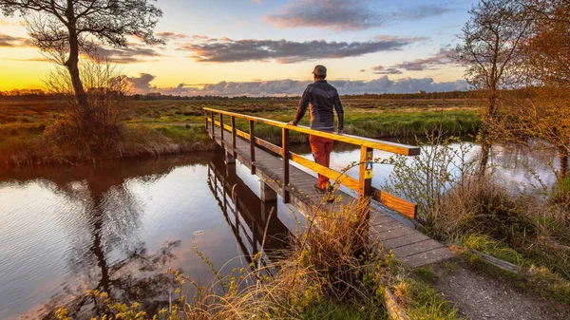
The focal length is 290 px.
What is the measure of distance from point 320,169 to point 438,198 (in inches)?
83.9

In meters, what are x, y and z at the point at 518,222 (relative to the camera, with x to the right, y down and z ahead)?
(3.73, 1.00, 4.60)

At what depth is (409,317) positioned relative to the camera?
212 cm

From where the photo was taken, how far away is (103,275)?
15.1 feet

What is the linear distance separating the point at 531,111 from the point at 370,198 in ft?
18.0

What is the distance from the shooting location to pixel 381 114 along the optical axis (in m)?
29.7

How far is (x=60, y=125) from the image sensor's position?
1139 centimetres

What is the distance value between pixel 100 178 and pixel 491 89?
14.3 meters

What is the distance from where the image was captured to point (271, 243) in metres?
5.71

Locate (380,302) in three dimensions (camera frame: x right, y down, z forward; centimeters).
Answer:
(82, 123, 248)

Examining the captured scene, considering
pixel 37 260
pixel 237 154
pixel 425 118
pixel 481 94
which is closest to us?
pixel 37 260

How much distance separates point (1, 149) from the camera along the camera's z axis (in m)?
11.3

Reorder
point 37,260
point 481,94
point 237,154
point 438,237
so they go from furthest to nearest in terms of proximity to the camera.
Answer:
point 481,94, point 237,154, point 37,260, point 438,237

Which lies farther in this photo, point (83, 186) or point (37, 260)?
point (83, 186)

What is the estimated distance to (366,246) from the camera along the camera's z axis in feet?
9.14

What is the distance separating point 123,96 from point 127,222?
26.3ft

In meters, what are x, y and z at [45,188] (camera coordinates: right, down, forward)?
(-7.43, 0.88, 8.91)

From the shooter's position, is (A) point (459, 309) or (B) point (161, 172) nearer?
(A) point (459, 309)

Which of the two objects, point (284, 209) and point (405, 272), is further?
point (284, 209)

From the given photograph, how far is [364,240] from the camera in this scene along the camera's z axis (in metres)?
2.86

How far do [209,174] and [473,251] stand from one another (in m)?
9.15

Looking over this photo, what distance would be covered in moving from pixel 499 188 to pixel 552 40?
299 cm

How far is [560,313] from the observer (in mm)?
2297
